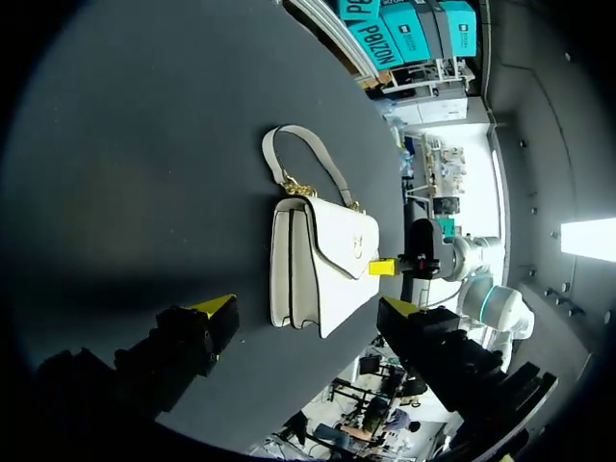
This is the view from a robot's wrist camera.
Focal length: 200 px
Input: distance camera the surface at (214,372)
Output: 5.4 in
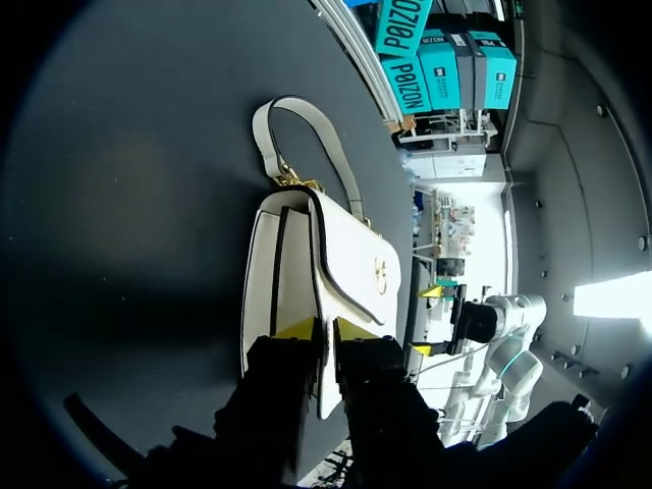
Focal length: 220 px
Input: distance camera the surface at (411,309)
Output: 41.2 in
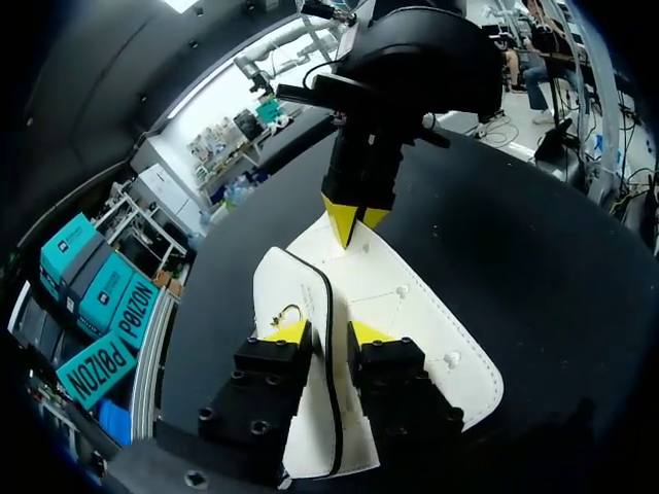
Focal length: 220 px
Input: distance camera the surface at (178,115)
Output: 142.2 in
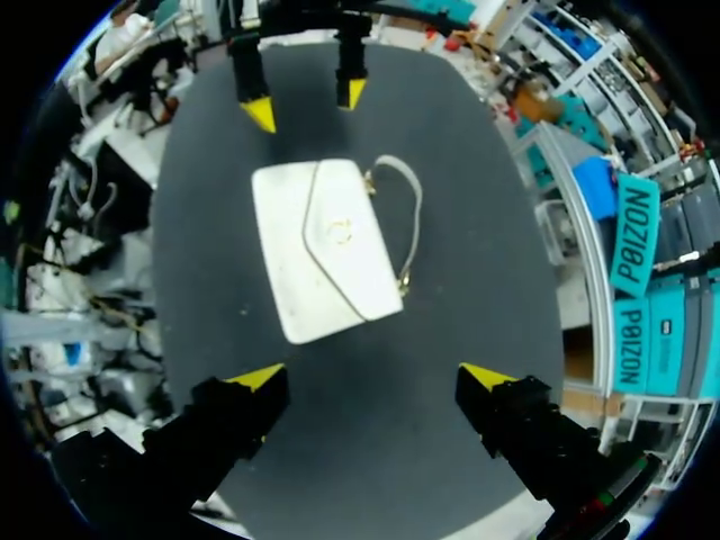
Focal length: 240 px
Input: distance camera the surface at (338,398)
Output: 10.7 in
